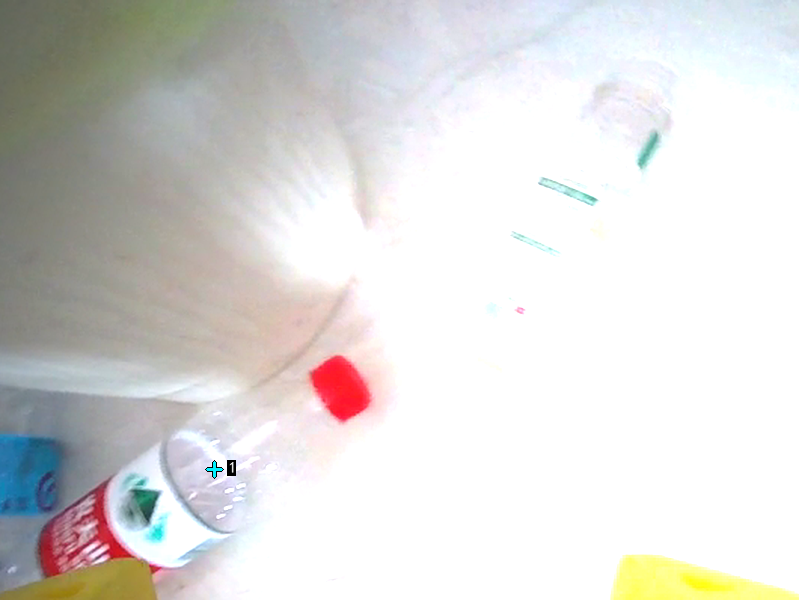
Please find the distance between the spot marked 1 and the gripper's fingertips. Around 22.6 centimeters.
